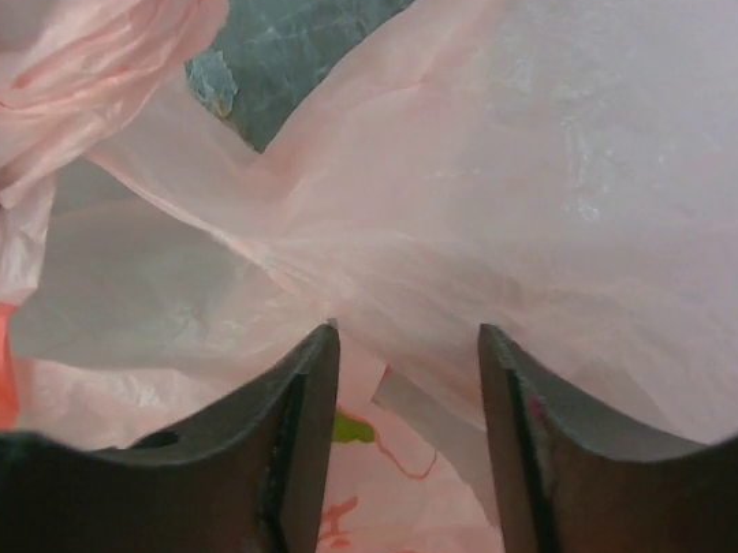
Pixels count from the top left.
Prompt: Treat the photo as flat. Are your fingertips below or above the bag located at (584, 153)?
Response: below

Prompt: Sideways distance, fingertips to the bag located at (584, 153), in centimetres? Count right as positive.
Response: +7.0

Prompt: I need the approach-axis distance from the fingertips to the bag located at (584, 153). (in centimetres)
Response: 9.0

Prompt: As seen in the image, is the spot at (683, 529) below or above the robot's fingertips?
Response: below

